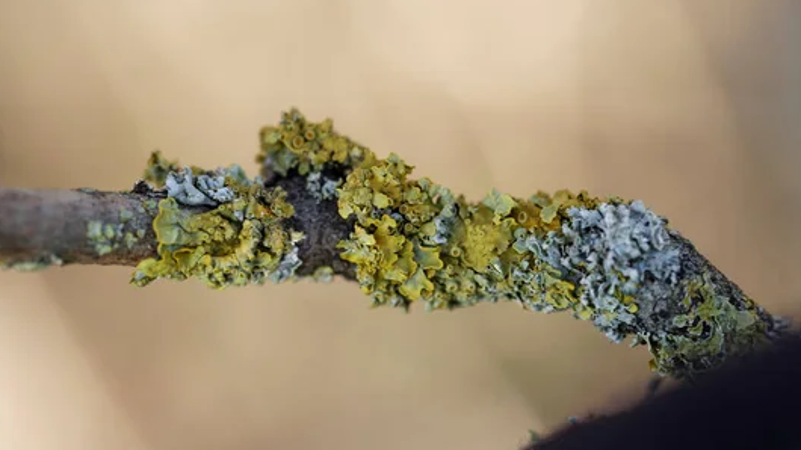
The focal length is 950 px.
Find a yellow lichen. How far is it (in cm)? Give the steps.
Location: (222, 239)
Opposite edges: (138, 265), (289, 225)
Size in pixels = √((289 − 138)² + (265 − 225)²) = 156 px
Real size ≈ 1.8 cm
Depth = focal length × real size / size in pixels = 950 × 1.8 / 156 = 11.0 cm
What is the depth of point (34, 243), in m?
0.093
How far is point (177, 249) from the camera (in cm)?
10.6
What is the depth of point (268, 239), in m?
0.111
